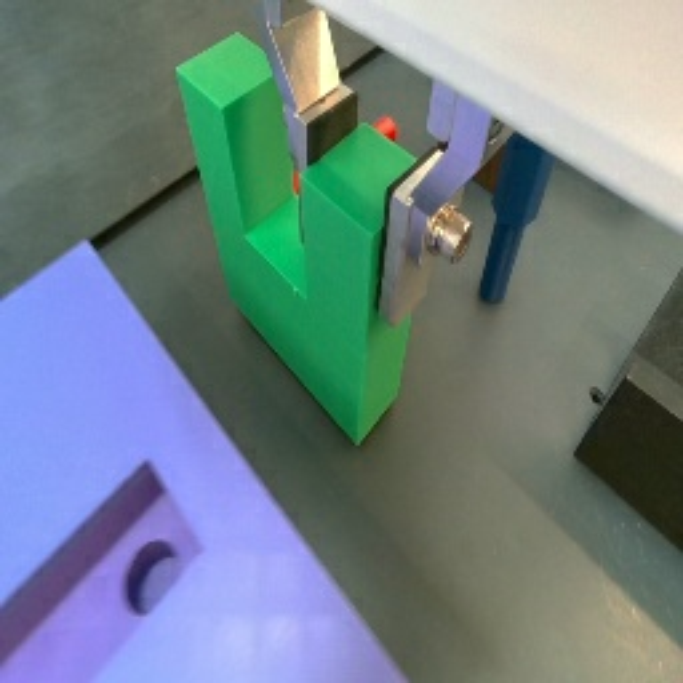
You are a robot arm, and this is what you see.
As far as I can tell, the spot at (345, 569) is 17.5 cm from the camera.
The actual distance between the spot at (601, 569) and the spot at (220, 70) is close to 21.7 cm.
The vector from the spot at (345, 569) to the spot at (209, 22) has a length of 29.6 cm.
As far as I can tell, the spot at (644, 628) is 16.1 cm from the camera.
Measured from the camera, the spot at (505, 22) is 6.4 cm away.
